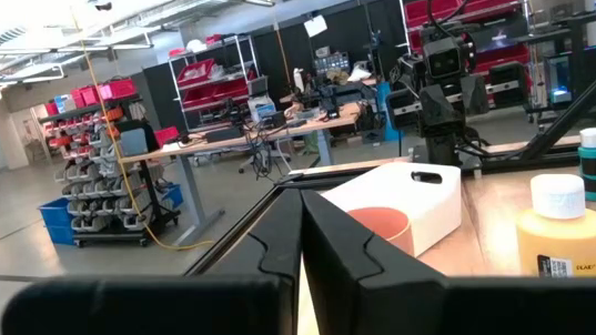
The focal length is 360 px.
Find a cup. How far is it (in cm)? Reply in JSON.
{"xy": [384, 220], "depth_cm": 33.7}
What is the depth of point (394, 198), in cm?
53.1
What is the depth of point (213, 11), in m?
5.287
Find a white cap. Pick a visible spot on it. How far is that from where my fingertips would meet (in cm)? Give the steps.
Where the fingertips would meet: at (301, 209), depth ≈ 11.0 cm
White cap: at (557, 189), depth ≈ 22.6 cm
Ahead = object depth − fingertip depth = 22.6 − 11.0 = 11.6 cm
Right of the fingertips ≈ 17.4 cm
Down from the fingertips ≈ 0.8 cm
Distance = √(ahead² + right² + down²) = √(11.6² + 17.4² + 0.8²) = 20.9 cm
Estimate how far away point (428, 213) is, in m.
0.477
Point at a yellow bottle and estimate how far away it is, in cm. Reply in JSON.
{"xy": [565, 235], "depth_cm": 22.1}
